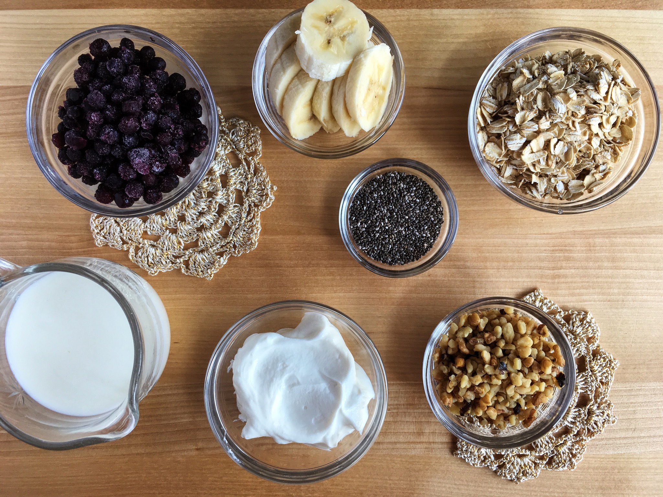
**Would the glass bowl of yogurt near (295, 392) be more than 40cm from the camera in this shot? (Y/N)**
N

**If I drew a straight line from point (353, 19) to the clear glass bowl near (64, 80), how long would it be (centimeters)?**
15.1cm

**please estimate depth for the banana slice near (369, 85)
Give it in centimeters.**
26.9cm

